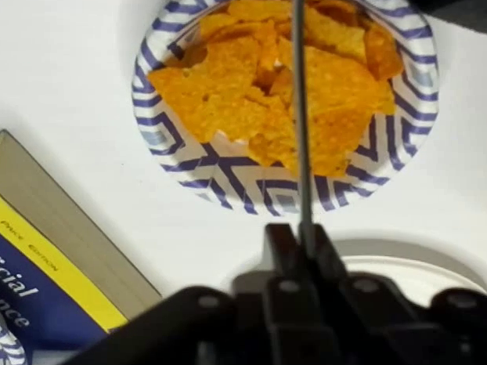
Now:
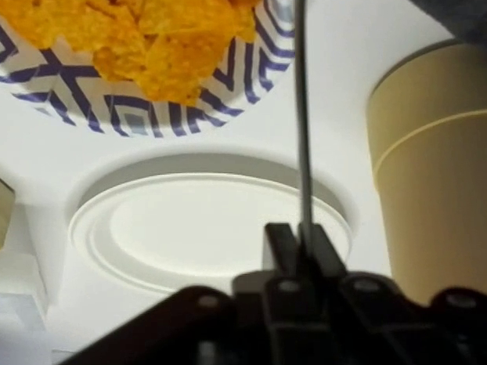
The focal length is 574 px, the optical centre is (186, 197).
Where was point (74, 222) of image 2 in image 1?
hidden
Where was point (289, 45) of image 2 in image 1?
[430, 108]
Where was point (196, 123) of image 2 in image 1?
[344, 195]
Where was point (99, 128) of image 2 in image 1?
[254, 209]
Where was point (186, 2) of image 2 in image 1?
[333, 83]
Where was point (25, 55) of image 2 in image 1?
[190, 148]
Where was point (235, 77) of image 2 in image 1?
[378, 148]
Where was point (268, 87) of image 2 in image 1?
[413, 152]
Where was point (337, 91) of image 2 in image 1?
[473, 162]
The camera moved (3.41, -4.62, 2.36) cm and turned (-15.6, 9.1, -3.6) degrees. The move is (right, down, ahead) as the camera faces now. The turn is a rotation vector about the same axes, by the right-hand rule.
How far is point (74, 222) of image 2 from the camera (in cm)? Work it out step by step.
Same point in image 1: hidden, so can't triangulate
Depth by eye ≈ 43.2 cm
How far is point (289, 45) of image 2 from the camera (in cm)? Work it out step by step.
Same point in image 1: (430, 108)
Lens distortion: small
Corrected for the turn = (430, 108) rotated by (15.6, -9.1, 3.6) degrees = (352, -40)
Parallax in y = -40 - 45 = -85 px
Pixels from centre = -40 - 197 = -237 px
Depth = (focal length × move down - pixels from centre × move ahead) / parallax = (574 × (-4.62) - (-237) × 2.36) / (-85) = (-2651.88 - (-559.32)) / (-85) = -2092.56 / (-85) = 24.6 cm
